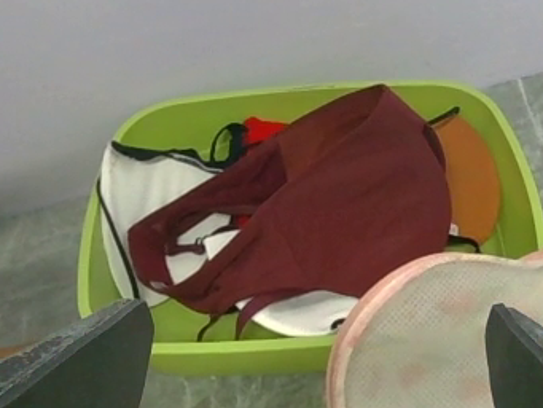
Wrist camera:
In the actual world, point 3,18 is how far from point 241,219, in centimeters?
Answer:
~24.7 centimeters
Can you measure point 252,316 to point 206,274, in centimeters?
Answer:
Looks like 5.2 centimeters.
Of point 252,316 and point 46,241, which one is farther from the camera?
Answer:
It's point 46,241.
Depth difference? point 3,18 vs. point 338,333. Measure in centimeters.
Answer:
My estimate is 12.6 centimeters.
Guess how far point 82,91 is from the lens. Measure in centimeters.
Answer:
It's roughly 64.3 centimeters from the lens.
